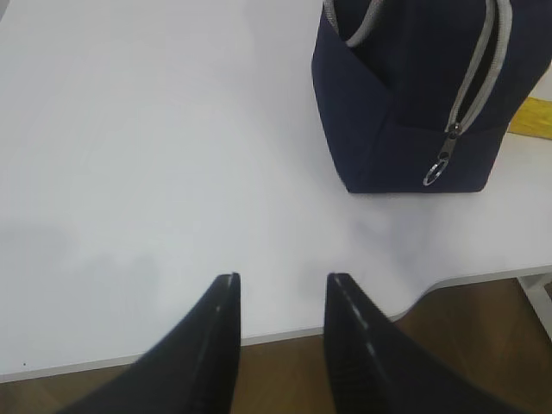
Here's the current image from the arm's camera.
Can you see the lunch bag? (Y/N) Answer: Y
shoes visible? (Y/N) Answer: N
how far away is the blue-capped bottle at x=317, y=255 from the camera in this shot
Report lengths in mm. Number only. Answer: not in view
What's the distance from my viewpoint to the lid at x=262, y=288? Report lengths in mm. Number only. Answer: no lid in view
